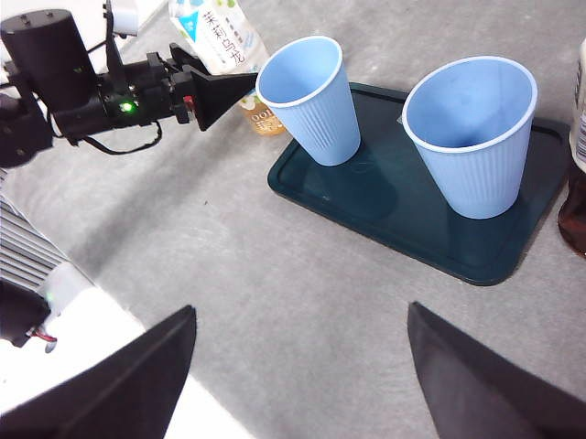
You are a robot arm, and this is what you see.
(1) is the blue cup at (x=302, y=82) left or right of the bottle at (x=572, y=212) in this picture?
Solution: left
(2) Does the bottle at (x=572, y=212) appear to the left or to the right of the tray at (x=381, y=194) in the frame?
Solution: right
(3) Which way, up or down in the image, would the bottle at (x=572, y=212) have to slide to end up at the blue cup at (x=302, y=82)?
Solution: up
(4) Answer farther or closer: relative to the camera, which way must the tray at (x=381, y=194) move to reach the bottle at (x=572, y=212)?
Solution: closer
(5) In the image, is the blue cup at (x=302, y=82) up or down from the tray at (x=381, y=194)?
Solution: up
